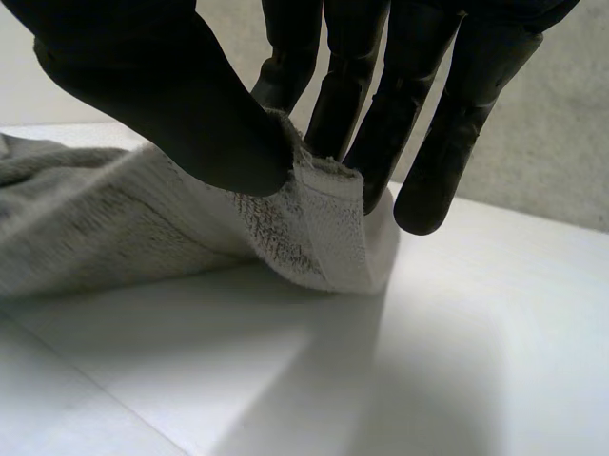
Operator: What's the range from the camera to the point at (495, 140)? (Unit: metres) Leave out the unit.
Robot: 0.543
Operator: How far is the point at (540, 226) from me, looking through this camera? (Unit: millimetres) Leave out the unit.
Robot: 489
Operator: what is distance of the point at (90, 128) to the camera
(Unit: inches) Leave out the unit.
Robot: 32.3
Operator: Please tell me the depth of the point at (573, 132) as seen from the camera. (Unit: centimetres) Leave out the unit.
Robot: 49.4
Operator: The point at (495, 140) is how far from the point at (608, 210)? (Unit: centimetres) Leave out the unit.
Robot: 17.2
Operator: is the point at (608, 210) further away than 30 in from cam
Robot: no
